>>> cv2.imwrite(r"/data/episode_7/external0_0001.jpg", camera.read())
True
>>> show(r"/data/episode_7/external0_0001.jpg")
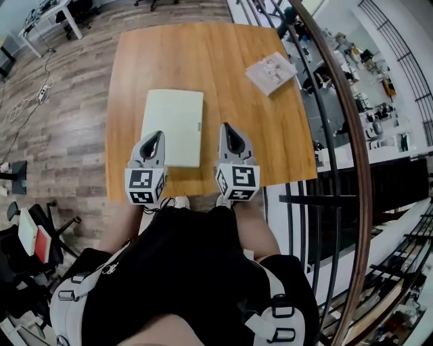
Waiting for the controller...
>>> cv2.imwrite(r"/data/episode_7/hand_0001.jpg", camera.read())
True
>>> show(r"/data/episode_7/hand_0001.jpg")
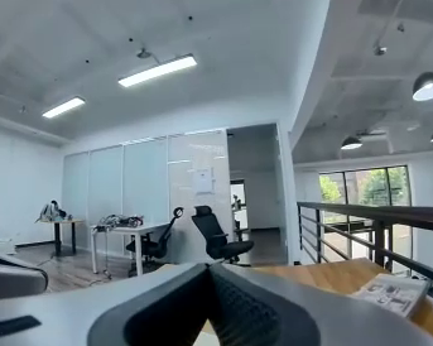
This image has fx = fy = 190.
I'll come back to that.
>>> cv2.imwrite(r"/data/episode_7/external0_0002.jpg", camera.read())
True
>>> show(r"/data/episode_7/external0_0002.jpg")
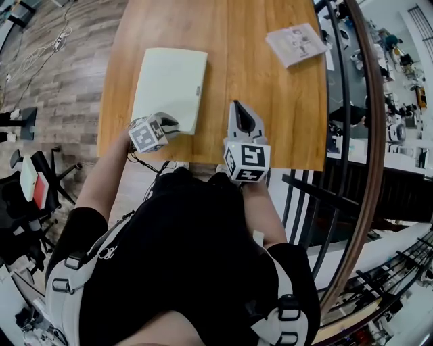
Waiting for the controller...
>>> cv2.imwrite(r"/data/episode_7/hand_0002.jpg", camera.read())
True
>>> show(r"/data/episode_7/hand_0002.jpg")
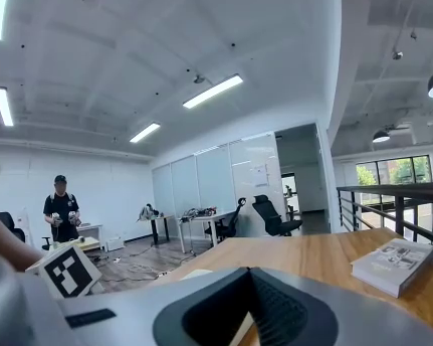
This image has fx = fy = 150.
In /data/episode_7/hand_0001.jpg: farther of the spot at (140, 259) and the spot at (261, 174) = spot at (261, 174)
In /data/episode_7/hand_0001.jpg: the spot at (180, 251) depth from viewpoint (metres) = 3.2
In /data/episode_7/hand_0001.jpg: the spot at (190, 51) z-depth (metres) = 2.9
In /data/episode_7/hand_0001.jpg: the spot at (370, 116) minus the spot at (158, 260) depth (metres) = 1.4
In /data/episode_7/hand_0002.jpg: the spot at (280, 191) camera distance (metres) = 2.8
